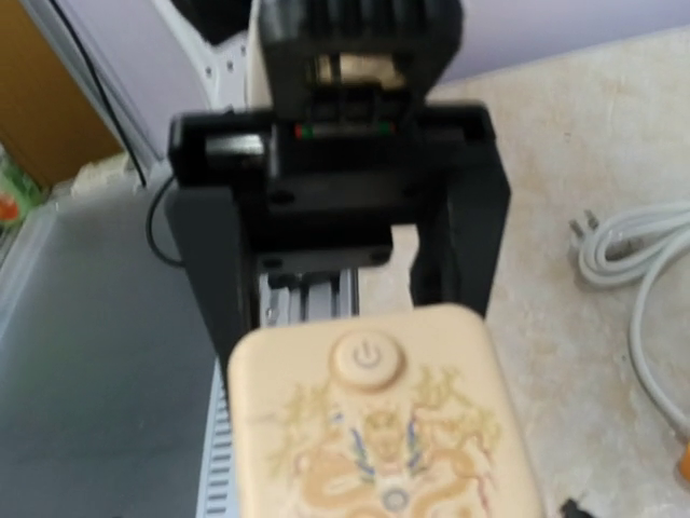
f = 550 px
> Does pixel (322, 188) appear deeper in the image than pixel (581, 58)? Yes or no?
No
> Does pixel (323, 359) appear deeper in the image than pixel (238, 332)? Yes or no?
No
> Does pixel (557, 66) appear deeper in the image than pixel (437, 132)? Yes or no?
Yes
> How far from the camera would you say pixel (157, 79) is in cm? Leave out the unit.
68
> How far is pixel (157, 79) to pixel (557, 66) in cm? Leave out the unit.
50
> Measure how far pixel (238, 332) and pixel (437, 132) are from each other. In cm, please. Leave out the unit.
8
